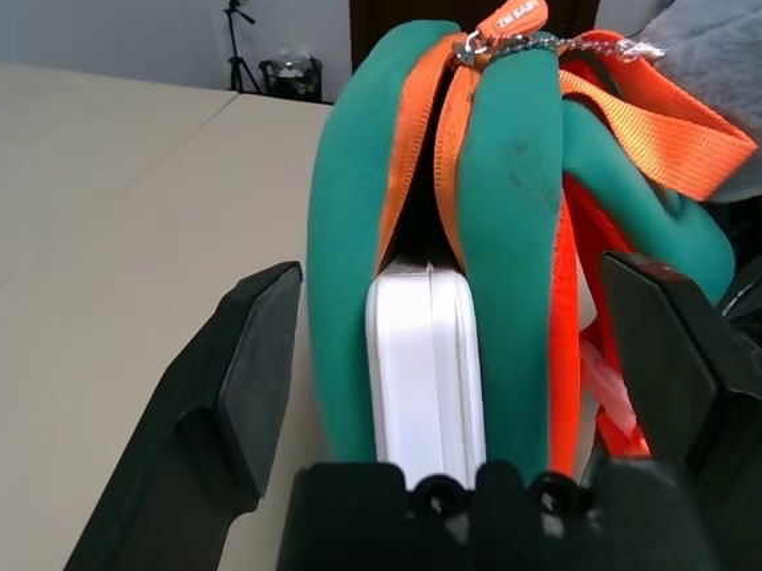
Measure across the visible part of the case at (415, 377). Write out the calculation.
Actual size ≈ 2.9 cm
Edge pixels: (371, 381), (479, 372)
Apparent size = √((479 − 371)² + (381 − 372)²) = 108 px
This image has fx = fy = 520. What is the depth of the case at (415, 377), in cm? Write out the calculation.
Depth = focal length × actual size ÷ apparent size = 520 × 2.9 ÷ 108 = 14.0 cm
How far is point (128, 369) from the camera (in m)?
0.364
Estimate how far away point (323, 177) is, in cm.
15.3
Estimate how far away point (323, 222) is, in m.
0.152
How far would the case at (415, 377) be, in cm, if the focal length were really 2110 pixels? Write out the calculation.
Depth = focal length × actual size ÷ apparent size = 2110 × 2.9 ÷ 108 = 56.7 cm
